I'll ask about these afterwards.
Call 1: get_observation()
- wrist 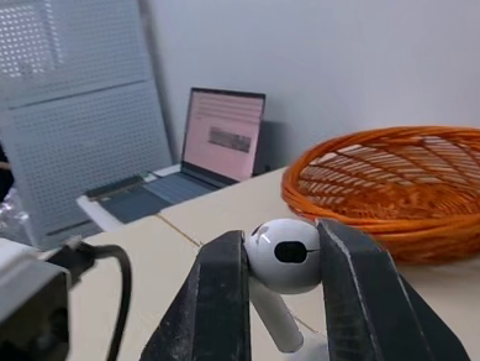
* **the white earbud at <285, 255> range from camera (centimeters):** 9.4
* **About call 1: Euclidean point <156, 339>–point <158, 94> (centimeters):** 141.7
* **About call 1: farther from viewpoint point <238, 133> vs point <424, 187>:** point <238, 133>
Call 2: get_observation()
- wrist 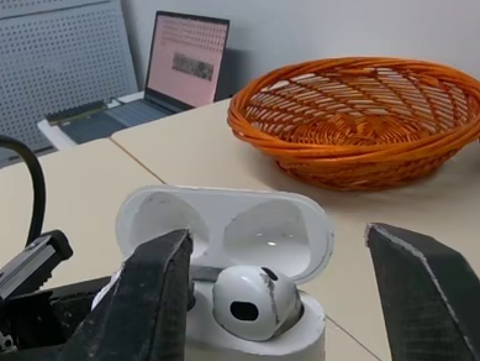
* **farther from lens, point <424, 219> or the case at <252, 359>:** point <424, 219>
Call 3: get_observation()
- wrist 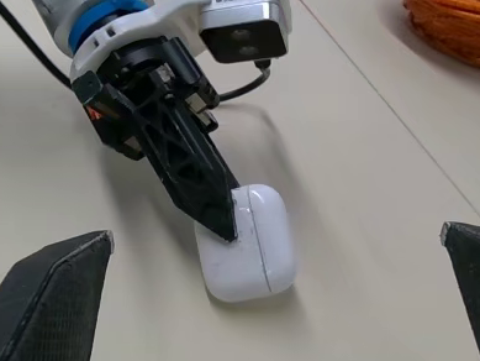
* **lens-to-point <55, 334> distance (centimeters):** 7.3
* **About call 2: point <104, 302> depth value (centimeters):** 7.1
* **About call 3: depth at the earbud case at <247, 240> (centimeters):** 22.2
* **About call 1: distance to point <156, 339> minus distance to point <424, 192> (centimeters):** -49.3
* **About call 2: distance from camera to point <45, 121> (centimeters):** 116.3
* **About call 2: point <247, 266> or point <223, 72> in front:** point <247, 266>
